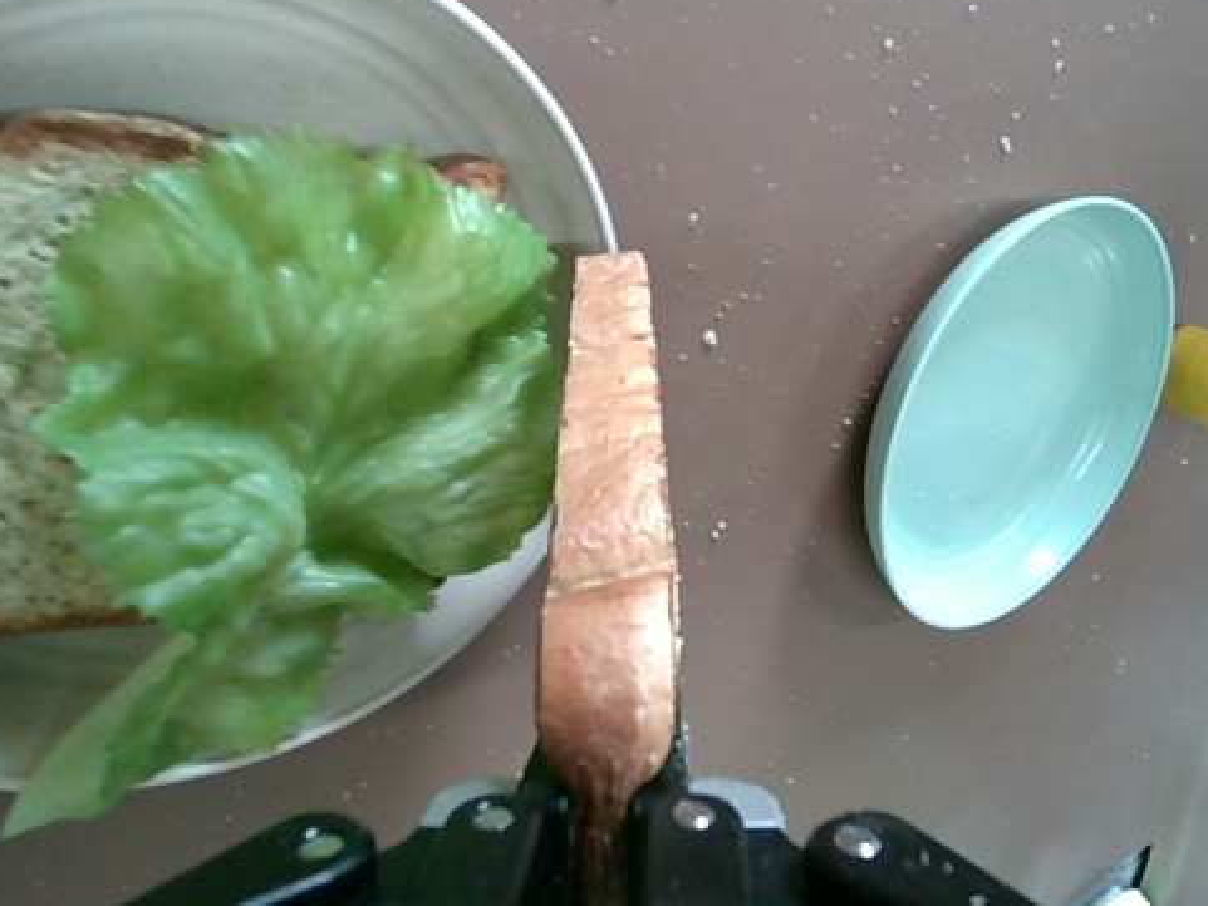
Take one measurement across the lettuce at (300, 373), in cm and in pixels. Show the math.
Real size ~ 12.3 cm
Edge pixels: (271, 746), (319, 138)
Size in pixels = sqrt((319 - 271)**2 + (746 - 138)**2) = 610 px
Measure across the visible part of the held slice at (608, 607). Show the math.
Real size ~ 1.8 cm
Edge pixels: (544, 605), (677, 611)
Size in pixels = sqrt((677 - 544)**2 + (611 - 605)**2) = 133 px
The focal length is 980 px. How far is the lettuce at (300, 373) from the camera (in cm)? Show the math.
Depth = focal length * real size / size in pixels = 980 * 12.3 / 610 = 19.8 cm
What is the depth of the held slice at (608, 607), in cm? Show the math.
Depth = focal length * real size / size in pixels = 980 * 1.8 / 133 = 13.3 cm
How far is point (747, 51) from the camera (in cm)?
29.8
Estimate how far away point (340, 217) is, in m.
0.199
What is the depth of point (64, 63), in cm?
19.2
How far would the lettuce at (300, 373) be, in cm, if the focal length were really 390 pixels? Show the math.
Depth = focal length * real size / size in pixels = 390 * 12.3 / 610 = 7.9 cm
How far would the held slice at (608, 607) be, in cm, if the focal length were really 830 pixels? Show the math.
Depth = focal length * real size / size in pixels = 830 * 1.8 / 133 = 11.2 cm
